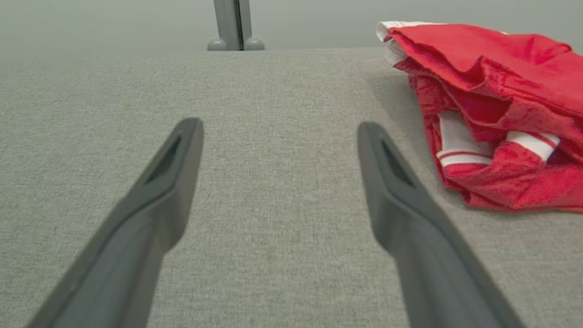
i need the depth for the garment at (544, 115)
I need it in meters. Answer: 0.222 m
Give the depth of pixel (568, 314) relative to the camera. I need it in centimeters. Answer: 20.9 cm
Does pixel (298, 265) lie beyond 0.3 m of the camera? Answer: no
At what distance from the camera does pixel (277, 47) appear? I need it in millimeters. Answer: 729 mm
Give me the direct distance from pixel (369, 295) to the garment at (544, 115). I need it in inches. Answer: 5.5 in
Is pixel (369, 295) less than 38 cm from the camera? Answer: yes
